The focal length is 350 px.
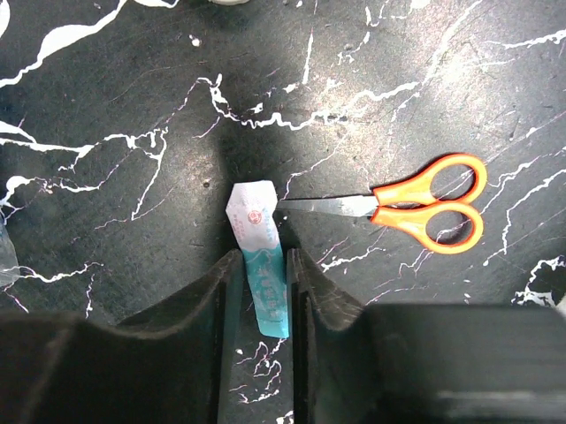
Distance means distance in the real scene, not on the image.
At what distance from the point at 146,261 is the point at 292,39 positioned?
0.356ft

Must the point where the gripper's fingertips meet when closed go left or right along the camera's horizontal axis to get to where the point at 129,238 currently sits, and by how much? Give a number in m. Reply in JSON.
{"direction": "left", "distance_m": 0.058}

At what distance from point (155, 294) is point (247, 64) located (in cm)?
10.6

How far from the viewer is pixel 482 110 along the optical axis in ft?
0.444

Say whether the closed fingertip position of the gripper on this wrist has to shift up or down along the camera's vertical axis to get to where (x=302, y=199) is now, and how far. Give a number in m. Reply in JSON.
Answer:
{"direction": "up", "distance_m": 0.023}

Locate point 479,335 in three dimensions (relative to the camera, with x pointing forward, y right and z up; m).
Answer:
(0.033, 0.019, -0.011)

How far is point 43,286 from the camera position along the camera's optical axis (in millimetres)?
154

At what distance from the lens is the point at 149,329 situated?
40 millimetres

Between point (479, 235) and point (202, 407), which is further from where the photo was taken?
point (479, 235)

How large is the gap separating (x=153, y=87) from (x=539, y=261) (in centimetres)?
18.2

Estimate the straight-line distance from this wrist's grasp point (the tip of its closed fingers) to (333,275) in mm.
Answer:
33

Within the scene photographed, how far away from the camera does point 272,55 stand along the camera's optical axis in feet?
0.416

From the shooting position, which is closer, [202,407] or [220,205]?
[202,407]

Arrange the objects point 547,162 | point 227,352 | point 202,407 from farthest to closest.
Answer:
1. point 547,162
2. point 227,352
3. point 202,407

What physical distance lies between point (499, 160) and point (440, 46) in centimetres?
5.2

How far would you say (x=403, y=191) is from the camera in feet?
0.465

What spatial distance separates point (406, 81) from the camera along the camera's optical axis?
0.430 feet

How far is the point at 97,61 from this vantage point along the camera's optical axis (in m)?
0.125

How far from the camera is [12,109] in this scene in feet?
0.426

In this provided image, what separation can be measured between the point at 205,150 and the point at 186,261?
1.94 inches

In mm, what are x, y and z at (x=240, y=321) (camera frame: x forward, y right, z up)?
(163, -20, -50)

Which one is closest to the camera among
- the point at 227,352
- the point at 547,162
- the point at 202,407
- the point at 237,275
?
the point at 202,407

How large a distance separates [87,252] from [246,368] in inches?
3.63

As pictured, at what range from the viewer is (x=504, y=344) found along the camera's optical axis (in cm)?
3.2

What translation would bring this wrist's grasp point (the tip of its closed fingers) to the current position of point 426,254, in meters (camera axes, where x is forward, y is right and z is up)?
(0.005, 0.072, -0.001)

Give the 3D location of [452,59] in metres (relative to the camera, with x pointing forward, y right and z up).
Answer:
(0.129, 0.063, 0.058)
